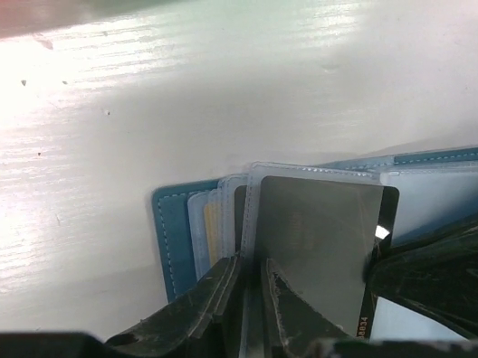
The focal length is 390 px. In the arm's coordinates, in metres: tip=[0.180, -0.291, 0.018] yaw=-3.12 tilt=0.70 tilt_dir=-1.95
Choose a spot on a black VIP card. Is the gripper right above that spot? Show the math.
Black VIP card: pixel (327, 219)
Spot straight below the gripper: (247, 262)
Error right in the image ≈ 0.031 m
Error up in the image ≈ 0.015 m
Image right, in the arm's axes = (cos(yaw), sin(yaw)) = (cos(-3.12), sin(-3.12)) = (-1.000, -0.022)
Image up, in the arm's axes = (-sin(yaw), cos(yaw)) = (0.022, -1.000)
Move = error right × image right + error up × image up = 0.031 × (-1.000, -0.022) + 0.015 × (0.022, -1.000) = (-0.031, -0.016) m
Goal = tip + move = (0.180, -0.291) + (-0.031, -0.016) = (0.149, -0.307) m
Distance to move = √((-0.031)² + (-0.016)²) = 0.035 m
Lined up (within 0.02 m)? 0.035 ≥ 0.02, so no
